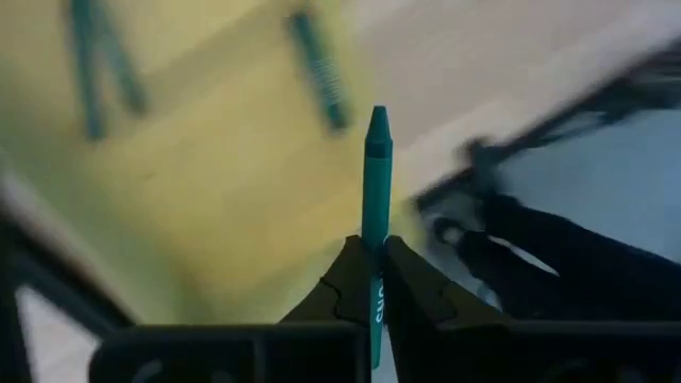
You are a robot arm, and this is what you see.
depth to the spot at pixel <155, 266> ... 27.8 cm.
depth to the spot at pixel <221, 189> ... 27.8 cm.
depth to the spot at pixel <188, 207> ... 27.7 cm.
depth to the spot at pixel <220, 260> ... 30.2 cm.
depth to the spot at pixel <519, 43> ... 28.7 cm.
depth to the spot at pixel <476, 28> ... 27.4 cm.
